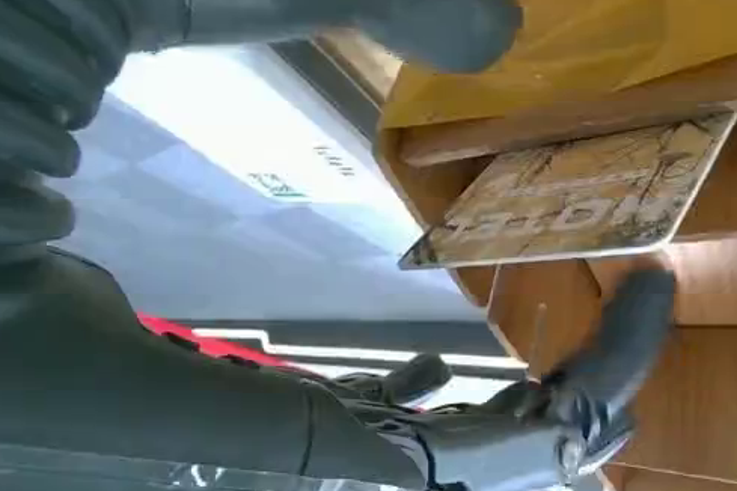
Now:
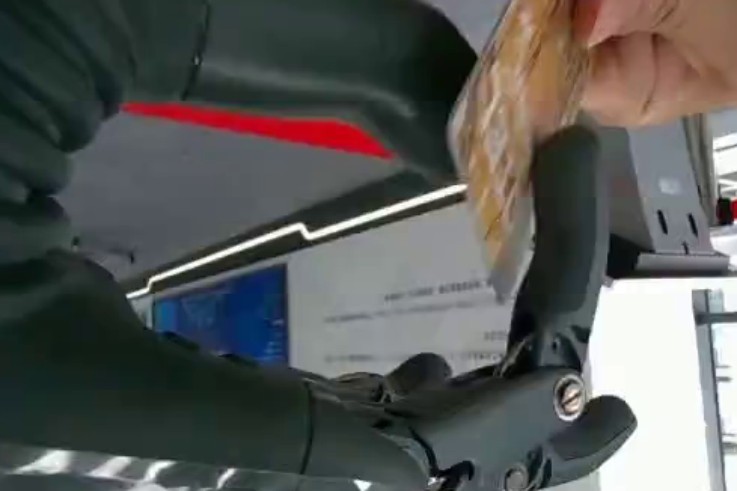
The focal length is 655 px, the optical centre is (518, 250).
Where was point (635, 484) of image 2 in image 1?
out of view
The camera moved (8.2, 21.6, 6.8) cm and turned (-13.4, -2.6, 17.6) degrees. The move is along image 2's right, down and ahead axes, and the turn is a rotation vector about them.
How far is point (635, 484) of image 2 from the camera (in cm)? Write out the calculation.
Match in image 1: out of view, so can't triangulate
Depth ≈ 312.9 cm
